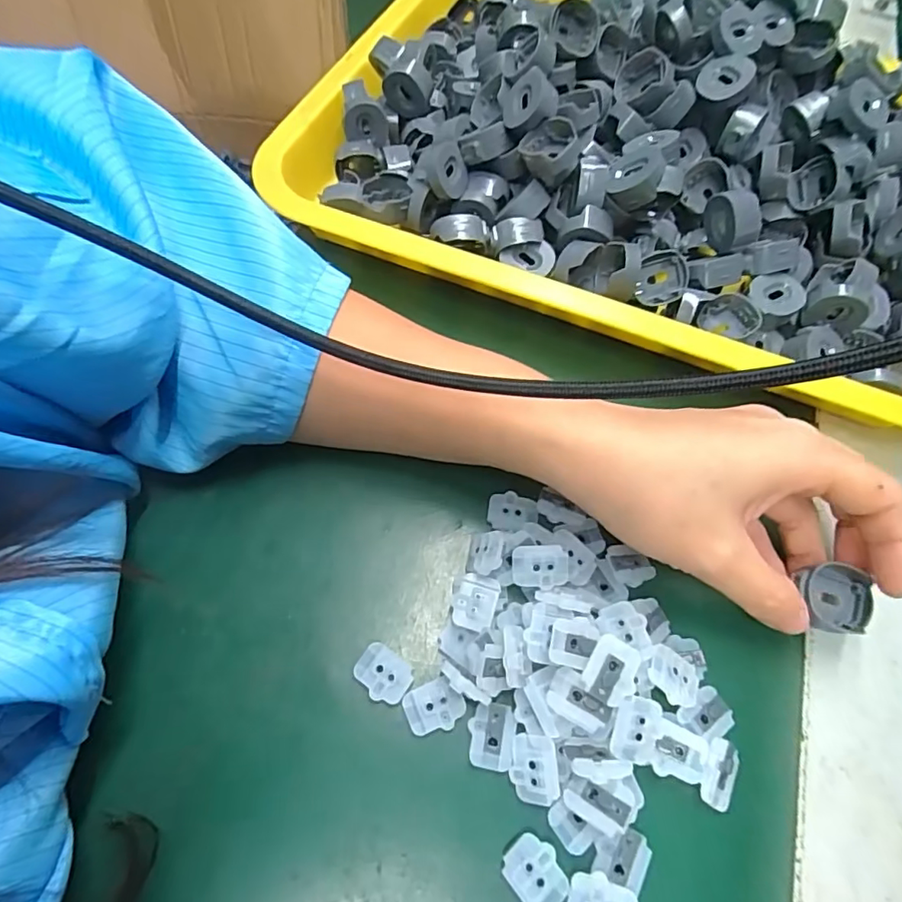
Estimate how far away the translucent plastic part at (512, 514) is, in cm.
23.5
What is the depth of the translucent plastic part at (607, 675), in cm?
19.1
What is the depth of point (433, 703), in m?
0.198
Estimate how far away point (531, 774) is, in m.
0.183
